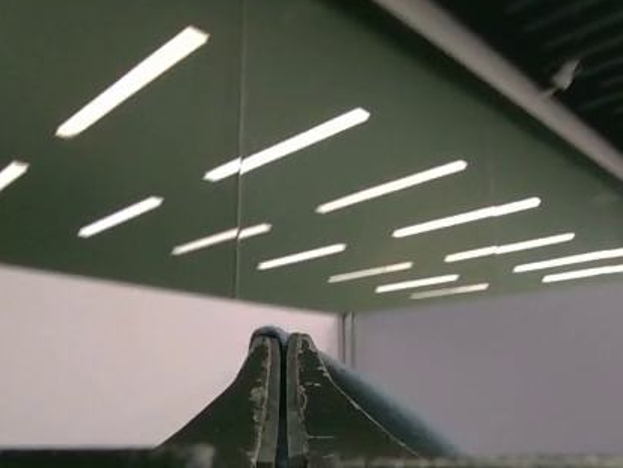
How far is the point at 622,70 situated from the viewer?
107.77 inches

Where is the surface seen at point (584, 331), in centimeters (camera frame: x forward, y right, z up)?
(105.4, 48.6, -17.4)

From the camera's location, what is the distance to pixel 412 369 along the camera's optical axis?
128.8 cm

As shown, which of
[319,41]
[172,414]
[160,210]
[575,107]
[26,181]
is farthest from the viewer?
[575,107]

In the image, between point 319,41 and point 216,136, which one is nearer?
point 216,136

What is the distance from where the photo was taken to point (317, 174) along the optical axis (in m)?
2.033

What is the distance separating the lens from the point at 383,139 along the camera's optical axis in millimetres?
2302

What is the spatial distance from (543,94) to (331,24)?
128.3 centimetres

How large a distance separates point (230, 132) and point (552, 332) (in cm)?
109.9

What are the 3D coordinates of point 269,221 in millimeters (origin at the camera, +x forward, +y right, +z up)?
(1854, -134, 38)

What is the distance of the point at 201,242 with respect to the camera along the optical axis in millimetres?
1663

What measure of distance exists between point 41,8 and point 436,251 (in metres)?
1.682

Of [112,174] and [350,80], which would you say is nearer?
[112,174]

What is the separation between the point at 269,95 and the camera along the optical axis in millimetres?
1921

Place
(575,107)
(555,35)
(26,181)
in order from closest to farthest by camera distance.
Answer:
(26,181) → (555,35) → (575,107)

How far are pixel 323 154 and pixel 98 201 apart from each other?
0.844 metres

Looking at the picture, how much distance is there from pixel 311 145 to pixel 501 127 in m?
1.273

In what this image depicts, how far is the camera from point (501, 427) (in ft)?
3.608

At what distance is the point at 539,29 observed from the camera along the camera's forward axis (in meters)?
2.531

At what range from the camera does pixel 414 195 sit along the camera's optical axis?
2.397m

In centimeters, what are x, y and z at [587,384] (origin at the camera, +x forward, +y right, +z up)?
(101.9, 47.9, -26.1)

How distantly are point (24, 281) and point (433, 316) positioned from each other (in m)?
0.821
